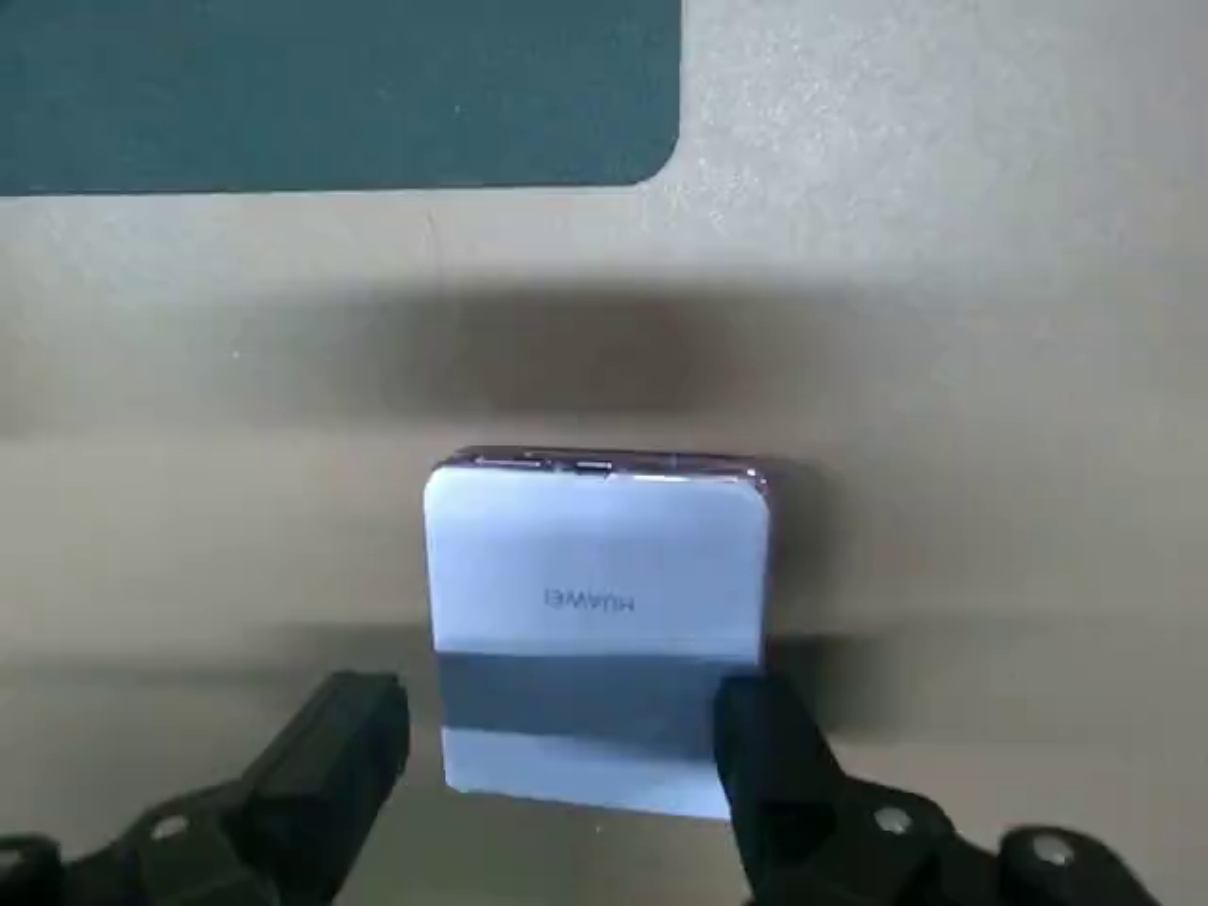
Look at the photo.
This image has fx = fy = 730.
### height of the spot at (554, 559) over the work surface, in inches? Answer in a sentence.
Measured up from the work surface, the spot at (554, 559) is at 0.9 inches.

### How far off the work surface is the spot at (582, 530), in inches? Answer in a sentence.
Relative to the work surface, the height of the spot at (582, 530) is 0.9 inches.

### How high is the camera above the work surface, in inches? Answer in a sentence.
The camera is 6.1 inches above the work surface.

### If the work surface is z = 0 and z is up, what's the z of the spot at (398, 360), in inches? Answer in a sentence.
Relative to the work surface, the height of the spot at (398, 360) is 0.0 inches.

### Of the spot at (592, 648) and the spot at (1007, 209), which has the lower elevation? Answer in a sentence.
Of the spot at (592, 648) and the spot at (1007, 209), the spot at (1007, 209) is lower.

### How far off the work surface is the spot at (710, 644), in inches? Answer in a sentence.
Relative to the work surface, the height of the spot at (710, 644) is 1.0 inches.

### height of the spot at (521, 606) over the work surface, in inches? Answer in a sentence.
Measured up from the work surface, the spot at (521, 606) is at 0.9 inches.

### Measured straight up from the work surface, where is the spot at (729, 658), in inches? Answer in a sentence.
Measured up from the work surface, the spot at (729, 658) is at 1.0 inches.

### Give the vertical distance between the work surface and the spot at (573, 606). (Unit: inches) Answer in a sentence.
The spot at (573, 606) is 0.9 inches above the work surface.

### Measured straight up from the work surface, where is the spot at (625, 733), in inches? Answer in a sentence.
Relative to the work surface, the height of the spot at (625, 733) is 0.9 inches.

